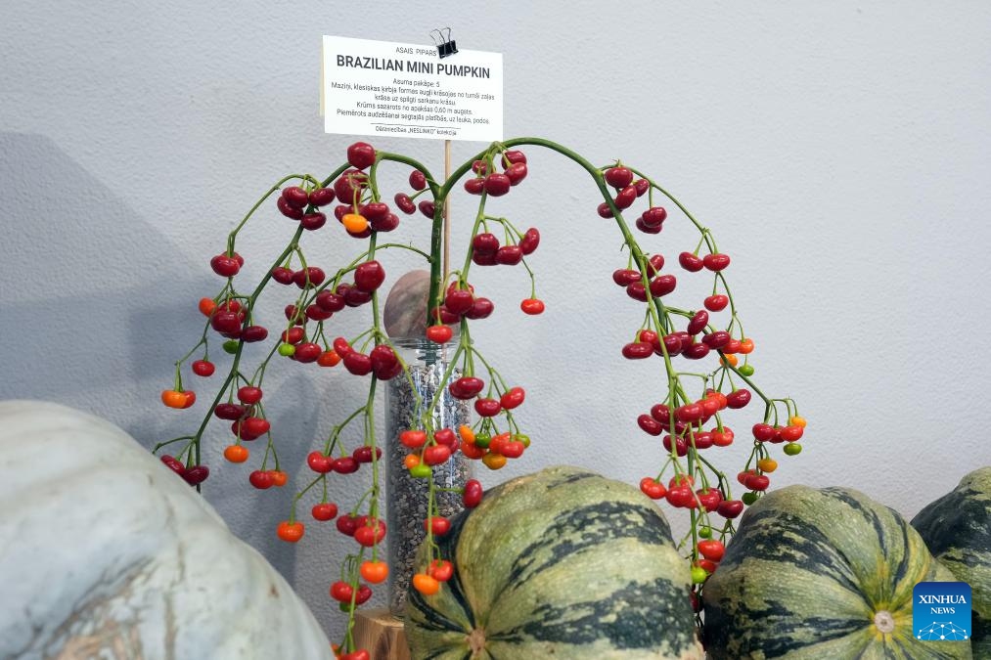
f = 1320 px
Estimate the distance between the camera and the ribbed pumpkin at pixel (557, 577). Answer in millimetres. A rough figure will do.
915 mm

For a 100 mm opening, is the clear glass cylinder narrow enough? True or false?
True

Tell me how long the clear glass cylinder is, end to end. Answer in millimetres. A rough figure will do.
228 mm

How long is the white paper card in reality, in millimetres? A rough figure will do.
152 mm

